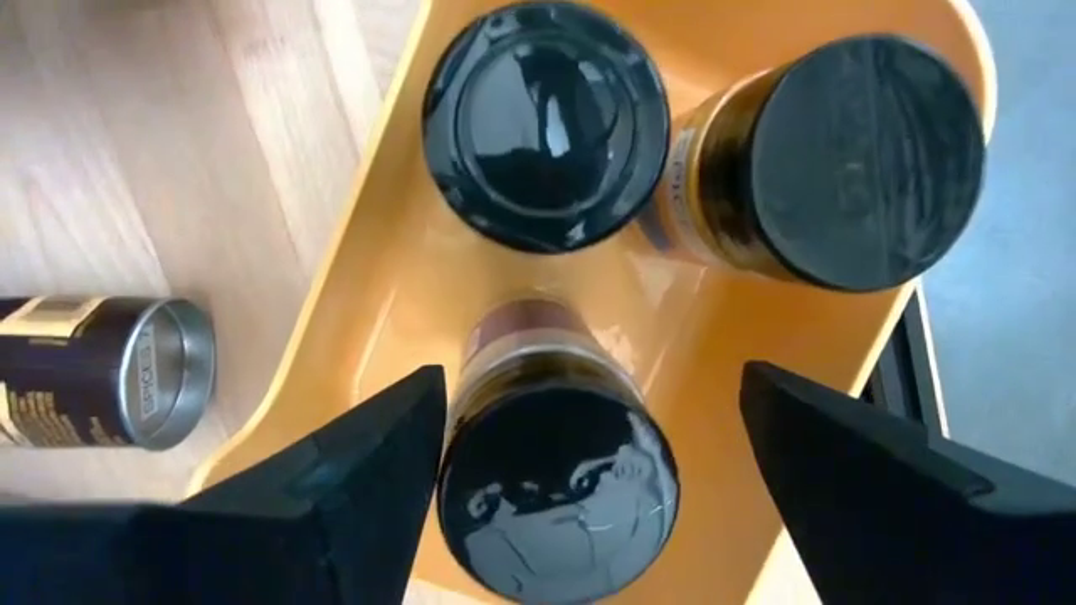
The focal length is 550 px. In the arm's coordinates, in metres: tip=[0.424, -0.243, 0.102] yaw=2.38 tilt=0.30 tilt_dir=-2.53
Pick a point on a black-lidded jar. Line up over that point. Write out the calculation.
Black-lidded jar: at (543, 106)
Where the gripper would land: (586, 397)
Error right in the picture ≈ -0.009 m
Error up in the picture ≈ 0.055 m
Picture right, in the arm's axes = (cos(yaw), sin(yaw)) = (cos(2.38), sin(2.38)) = (-0.724, 0.690)
Picture up, in the arm's axes = (-sin(yaw), cos(yaw)) = (-0.690, -0.724)
Move = error right · picture right + error up · picture up = -0.009 · (-0.724, 0.690) + 0.055 · (-0.690, -0.724) = (-0.031, -0.046) m
Target = tip + move = (0.424, -0.243) + (-0.031, -0.046) = (0.393, -0.289) m
Distance to move = √((-0.031)² + (-0.046)²) = 0.055 m
Lined up already (within 0.02 m)? 0.055 ≥ 0.02, so no
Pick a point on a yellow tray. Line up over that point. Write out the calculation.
Yellow tray: at (685, 320)
Where the gripper would land: (586, 397)
Error right in the picture ≈ 0.054 m
Error up in the picture ≈ 0.006 m
Picture right, in the arm's axes = (cos(yaw), sin(yaw)) = (cos(2.38), sin(2.38)) = (-0.724, 0.690)
Picture up, in the arm's axes = (-sin(yaw), cos(yaw)) = (-0.690, -0.724)
Move = error right · picture right + error up · picture up = 0.054 · (-0.724, 0.690) + 0.006 · (-0.690, -0.724) = (-0.043, 0.033) m
Target = tip + move = (0.424, -0.243) + (-0.043, 0.033) = (0.381, -0.210) m
Distance to move = √((-0.043)² + 0.033²) = 0.054 m
Lined up already (within 0.02 m)? 0.054 ≥ 0.02, so no
